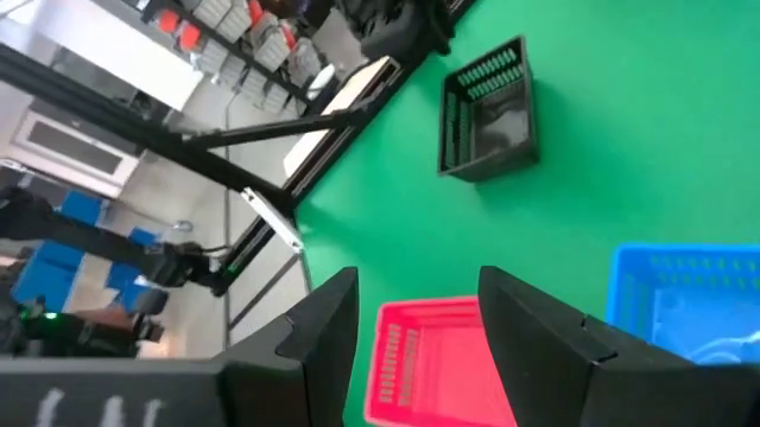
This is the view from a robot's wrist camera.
If a printed copy of the photo were rotated by 180 degrees once, where would the shallow blue plastic basket at [684, 286] be, left or right?
left

Looking at this photo's reflection in a mirror, which side of the picture is the shallow blue plastic basket at [684, 286] on, right or left?
left

